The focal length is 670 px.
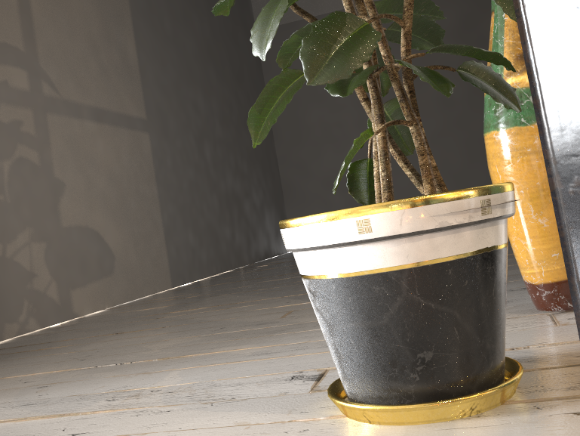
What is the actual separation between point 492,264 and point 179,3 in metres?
5.13

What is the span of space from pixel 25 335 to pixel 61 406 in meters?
1.81

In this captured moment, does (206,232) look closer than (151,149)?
No

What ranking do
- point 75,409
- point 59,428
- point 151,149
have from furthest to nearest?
point 151,149 → point 75,409 → point 59,428

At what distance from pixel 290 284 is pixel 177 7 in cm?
311

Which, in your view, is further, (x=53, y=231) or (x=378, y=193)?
(x=53, y=231)

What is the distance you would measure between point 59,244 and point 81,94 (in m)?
0.95

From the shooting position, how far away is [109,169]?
4001mm

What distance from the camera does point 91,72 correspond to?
13.0 feet

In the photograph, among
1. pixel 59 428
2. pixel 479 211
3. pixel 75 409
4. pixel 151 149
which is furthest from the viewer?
pixel 151 149

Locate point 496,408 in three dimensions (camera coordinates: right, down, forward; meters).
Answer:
(0.28, 0.26, 0.92)

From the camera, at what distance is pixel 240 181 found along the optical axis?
20.7 ft

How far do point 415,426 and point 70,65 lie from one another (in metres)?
3.38

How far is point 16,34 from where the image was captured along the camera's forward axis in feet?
10.8

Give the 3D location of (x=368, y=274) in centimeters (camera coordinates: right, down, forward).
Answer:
(10, 7, 89)

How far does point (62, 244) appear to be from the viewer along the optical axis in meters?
3.42

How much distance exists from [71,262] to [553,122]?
3.30 metres

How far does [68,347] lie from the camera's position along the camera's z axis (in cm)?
233

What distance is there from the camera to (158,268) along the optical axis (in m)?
4.42

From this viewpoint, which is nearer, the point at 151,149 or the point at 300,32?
the point at 300,32

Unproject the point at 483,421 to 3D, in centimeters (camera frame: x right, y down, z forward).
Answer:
(25, 26, 88)

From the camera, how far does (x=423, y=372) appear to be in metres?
0.90

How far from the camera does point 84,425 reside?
3.92 feet
